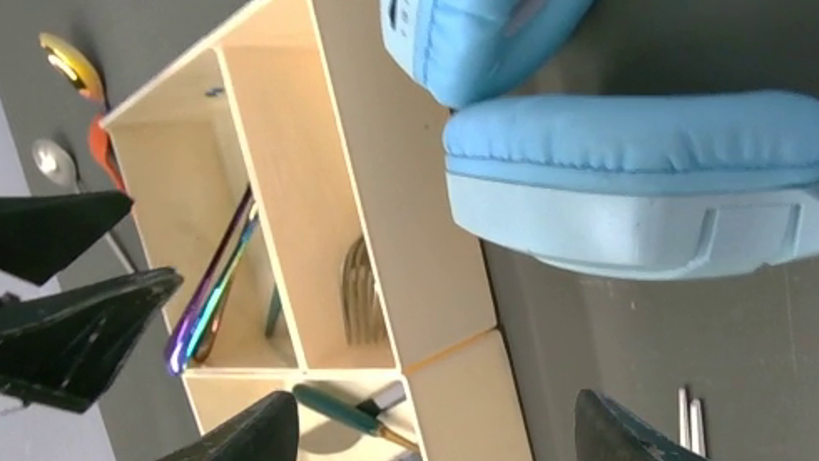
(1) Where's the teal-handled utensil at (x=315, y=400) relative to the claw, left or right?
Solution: Pretty sure it's left.
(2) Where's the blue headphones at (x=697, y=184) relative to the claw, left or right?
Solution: Pretty sure it's right.
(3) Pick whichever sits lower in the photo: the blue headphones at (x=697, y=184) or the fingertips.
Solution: The fingertips are lower in the photo.
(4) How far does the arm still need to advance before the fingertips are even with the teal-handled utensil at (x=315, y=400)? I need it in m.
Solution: About 0.155 meters.
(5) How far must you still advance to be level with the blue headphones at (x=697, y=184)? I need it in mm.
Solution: 49 millimeters or so.
